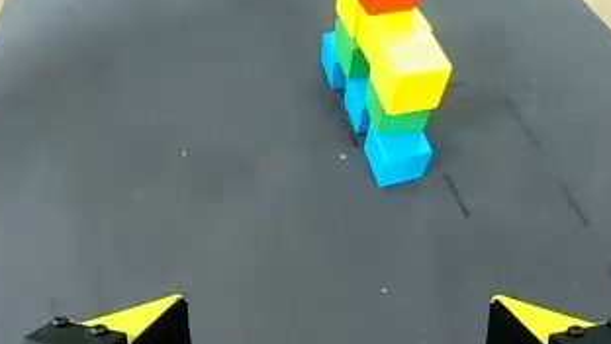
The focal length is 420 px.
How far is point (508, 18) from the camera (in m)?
0.371
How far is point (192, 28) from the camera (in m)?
0.323
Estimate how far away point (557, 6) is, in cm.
39.6
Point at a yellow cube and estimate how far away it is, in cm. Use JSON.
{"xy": [412, 69], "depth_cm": 19.1}
